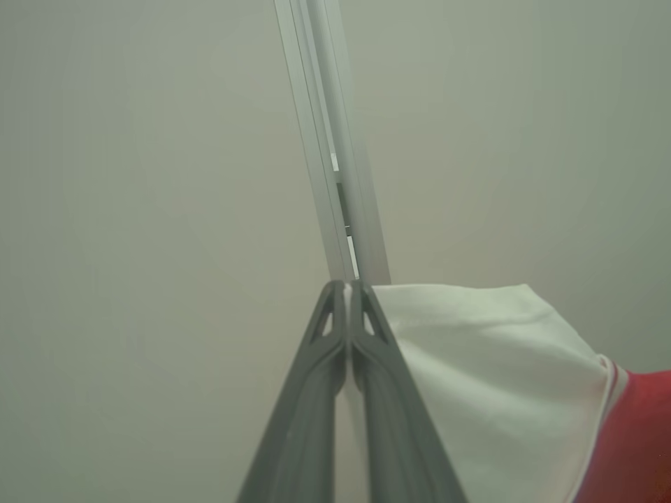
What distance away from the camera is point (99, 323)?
0.33 meters

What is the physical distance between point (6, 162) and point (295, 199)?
26.4 centimetres

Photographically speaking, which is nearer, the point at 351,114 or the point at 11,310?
the point at 11,310

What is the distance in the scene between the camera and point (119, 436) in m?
0.32

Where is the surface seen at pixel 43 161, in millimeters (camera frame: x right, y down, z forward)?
(-268, -83, 325)

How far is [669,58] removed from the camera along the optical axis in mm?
581

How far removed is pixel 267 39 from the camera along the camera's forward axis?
391 mm

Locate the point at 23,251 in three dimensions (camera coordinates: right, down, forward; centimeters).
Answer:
(-28.0, 0.0, 31.5)

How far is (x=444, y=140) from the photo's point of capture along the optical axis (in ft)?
1.49

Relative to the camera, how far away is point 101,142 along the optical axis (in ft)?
1.11

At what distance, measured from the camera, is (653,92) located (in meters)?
0.57

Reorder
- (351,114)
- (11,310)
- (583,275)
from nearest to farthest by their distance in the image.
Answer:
(11,310) → (351,114) → (583,275)

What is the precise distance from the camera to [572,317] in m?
0.49

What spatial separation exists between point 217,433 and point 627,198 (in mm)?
685

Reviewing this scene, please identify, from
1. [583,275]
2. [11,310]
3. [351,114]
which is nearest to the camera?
[11,310]

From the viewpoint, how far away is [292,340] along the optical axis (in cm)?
37.3

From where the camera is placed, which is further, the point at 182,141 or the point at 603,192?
the point at 603,192

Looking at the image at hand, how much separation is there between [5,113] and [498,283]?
0.57m

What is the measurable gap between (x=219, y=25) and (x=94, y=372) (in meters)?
0.37

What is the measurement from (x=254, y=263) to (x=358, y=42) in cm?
29.8

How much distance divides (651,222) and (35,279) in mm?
842

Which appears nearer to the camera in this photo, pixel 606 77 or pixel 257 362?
pixel 257 362

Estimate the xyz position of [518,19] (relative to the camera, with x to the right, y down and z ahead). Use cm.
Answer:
(27.0, -34.3, 49.7)
